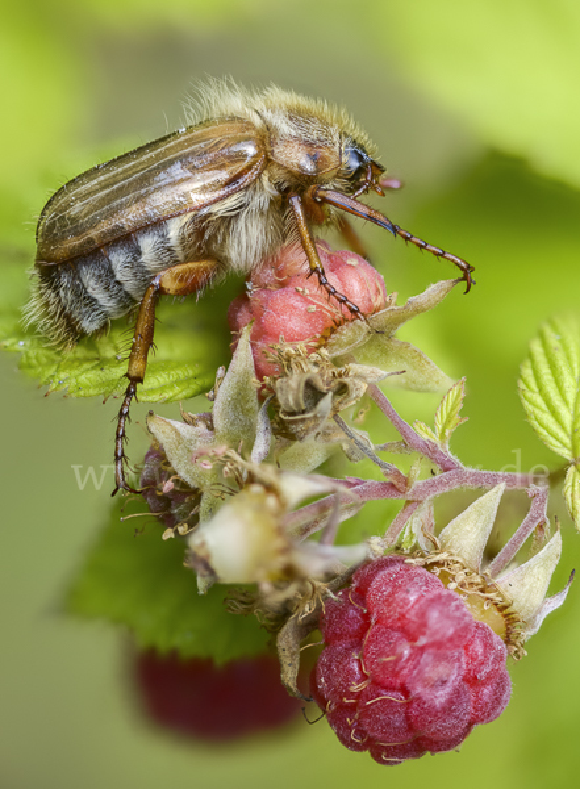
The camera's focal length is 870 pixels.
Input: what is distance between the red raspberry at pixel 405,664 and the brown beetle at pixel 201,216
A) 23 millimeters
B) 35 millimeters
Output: A
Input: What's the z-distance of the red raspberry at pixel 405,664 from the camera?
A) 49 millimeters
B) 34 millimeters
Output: B
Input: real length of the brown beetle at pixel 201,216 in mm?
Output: 19 millimeters
